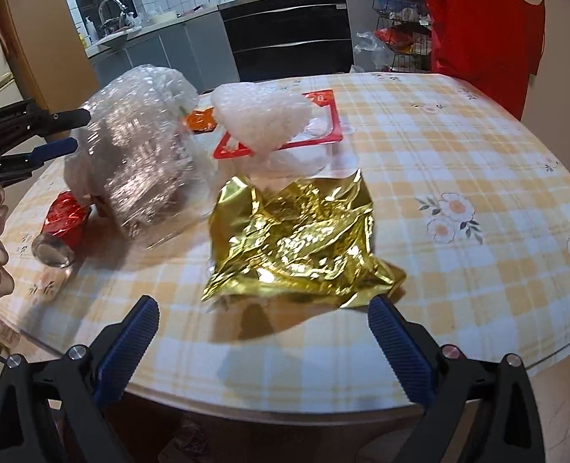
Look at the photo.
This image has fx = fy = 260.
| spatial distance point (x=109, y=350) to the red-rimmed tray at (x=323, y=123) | 24.8 cm. |
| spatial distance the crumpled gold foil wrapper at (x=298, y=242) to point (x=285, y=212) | 2.8 cm. |
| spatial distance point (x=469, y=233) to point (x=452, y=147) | 14.2 cm. |
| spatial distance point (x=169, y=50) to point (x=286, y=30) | 84.3 cm. |
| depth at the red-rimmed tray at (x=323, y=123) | 24.1 cm. |
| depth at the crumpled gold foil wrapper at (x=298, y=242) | 19.3 cm. |
